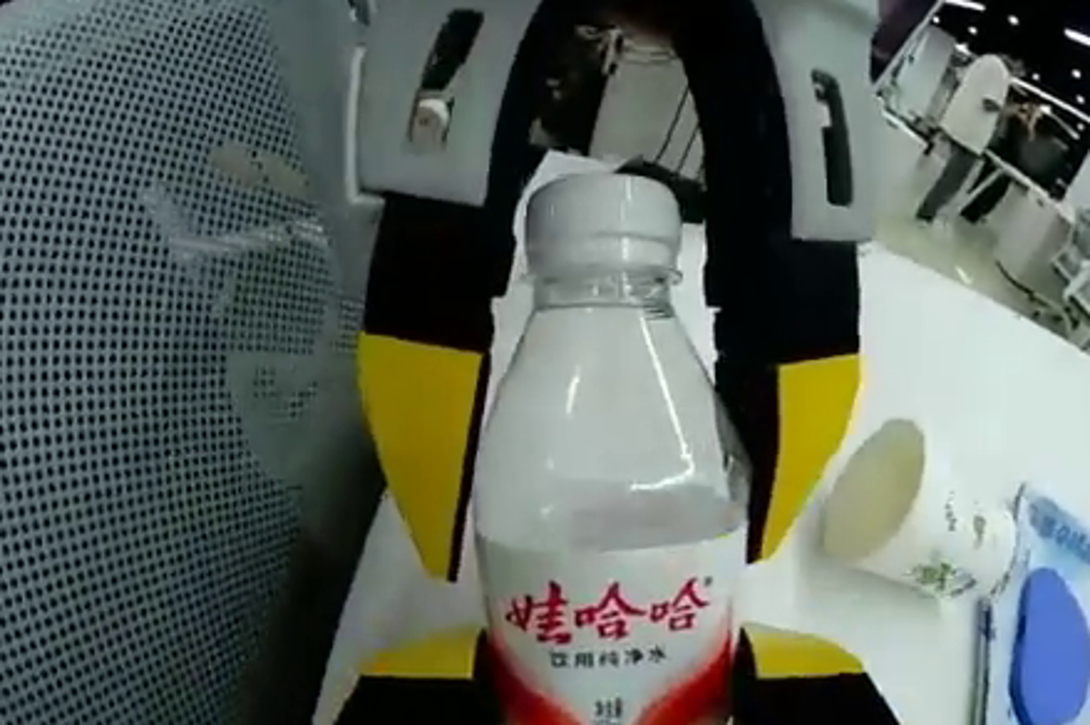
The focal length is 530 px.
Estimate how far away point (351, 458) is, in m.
0.205
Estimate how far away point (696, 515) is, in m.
0.085
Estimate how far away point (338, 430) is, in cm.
19.9
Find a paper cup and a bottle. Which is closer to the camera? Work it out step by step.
Paper cup: pixel (905, 520), depth ≈ 17.6 cm
Bottle: pixel (612, 470), depth ≈ 8.4 cm
Compare the depths: 8.4 < 17.6
Closer to the camera: bottle
